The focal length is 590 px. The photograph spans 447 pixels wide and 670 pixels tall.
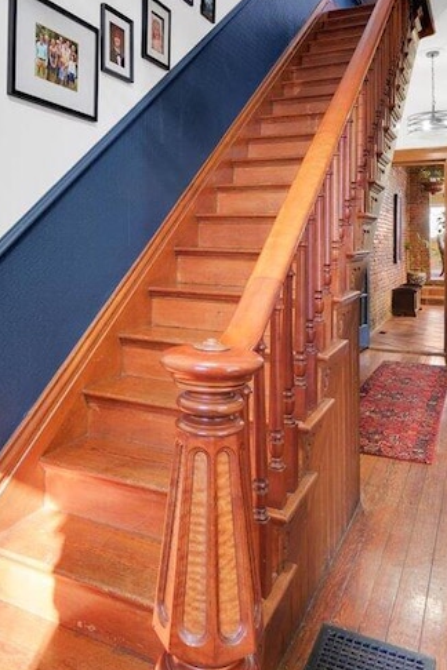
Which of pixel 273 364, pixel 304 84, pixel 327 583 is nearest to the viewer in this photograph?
pixel 273 364

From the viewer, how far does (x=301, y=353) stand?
5.91ft

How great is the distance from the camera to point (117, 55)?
7.42 feet

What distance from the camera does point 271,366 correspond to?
5.20 ft

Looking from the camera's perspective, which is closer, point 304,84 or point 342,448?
point 342,448

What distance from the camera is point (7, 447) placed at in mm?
1876

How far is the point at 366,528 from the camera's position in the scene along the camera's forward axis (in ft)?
8.54

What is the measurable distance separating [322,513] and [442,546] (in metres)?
0.63

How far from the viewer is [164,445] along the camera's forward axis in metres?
2.10

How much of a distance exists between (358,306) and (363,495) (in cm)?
94

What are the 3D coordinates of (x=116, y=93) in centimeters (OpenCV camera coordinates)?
(-44, -101, 230)

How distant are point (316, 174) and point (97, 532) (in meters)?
1.28

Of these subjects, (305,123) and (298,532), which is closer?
(298,532)

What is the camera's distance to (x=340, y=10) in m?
4.91

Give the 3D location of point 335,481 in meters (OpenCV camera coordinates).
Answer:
(0.40, 0.52, 2.33)

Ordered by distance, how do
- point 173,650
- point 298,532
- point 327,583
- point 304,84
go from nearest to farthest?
point 173,650
point 298,532
point 327,583
point 304,84

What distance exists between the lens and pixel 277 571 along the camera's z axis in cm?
172

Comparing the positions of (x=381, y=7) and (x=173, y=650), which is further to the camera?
(x=381, y=7)

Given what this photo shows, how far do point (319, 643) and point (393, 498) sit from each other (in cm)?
110

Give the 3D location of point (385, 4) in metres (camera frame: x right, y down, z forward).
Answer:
(0.88, -1.80, 3.06)

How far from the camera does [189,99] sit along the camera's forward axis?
9.62ft

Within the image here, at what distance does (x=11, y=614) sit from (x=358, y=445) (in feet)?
5.00

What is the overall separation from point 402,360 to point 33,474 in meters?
5.12
